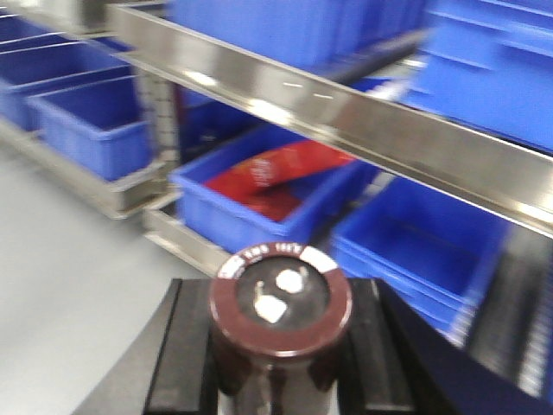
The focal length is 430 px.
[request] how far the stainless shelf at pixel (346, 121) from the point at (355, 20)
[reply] Somewhere around 23 centimeters.
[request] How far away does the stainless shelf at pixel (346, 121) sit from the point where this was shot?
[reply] I'd estimate 67 centimeters.
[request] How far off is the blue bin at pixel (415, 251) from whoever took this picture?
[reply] 121 centimeters.
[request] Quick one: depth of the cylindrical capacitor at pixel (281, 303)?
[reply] Close to 10 centimeters.
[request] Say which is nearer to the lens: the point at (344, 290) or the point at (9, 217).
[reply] The point at (344, 290) is nearer.
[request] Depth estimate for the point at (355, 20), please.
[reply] Close to 78 centimeters.
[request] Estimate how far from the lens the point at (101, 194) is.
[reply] That's 128 centimeters.
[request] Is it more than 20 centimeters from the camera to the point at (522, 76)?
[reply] Yes
